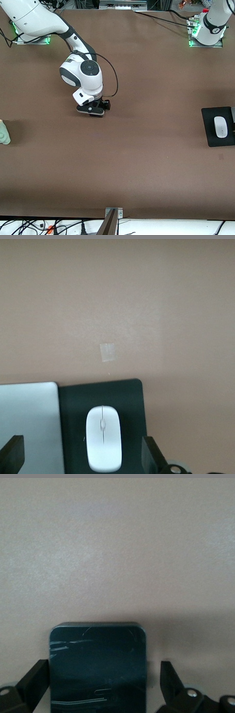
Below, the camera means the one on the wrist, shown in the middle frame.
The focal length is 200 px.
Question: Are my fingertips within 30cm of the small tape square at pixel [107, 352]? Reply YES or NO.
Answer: YES.

